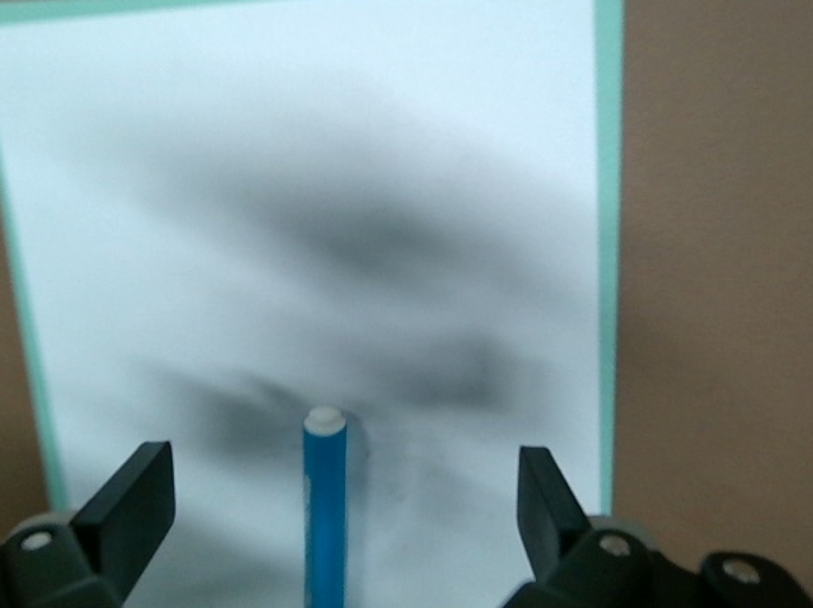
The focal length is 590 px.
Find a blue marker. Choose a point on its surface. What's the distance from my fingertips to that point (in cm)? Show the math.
Where the fingertips would meet: pixel (351, 460), depth ≈ 16.4 cm
Blue marker: pixel (326, 508), depth ≈ 21.7 cm
Forward = object depth - fingertip depth = 21.7 - 16.4 = 5.3 cm
Right of the fingertips ≈ -1.3 cm
Down from the fingertips ≈ 3.8 cm
Total distance = √(forward² + right² + down²) = √(5.3² + (-1.3)² + 3.8²) = 6.6 cm
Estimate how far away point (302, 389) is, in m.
0.221
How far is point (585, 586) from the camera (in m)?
0.094
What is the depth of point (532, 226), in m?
0.209
